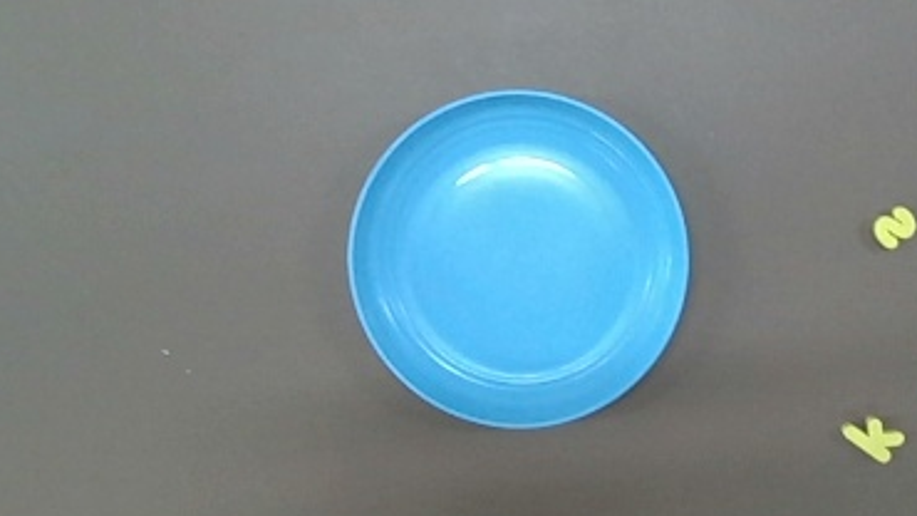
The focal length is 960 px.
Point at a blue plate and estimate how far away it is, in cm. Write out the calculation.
Pixel: (519, 259)
Opposite edges: (348, 259), (690, 259)
Size in pixels = 690 − 348 = 342 px
True size ≈ 19.9 cm
Depth = focal length × true size ÷ size in pixels = 960 × 19.9 ÷ 342 = 55.9 cm
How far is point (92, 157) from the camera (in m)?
0.582
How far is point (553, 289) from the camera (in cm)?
57.7
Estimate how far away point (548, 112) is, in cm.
56.1
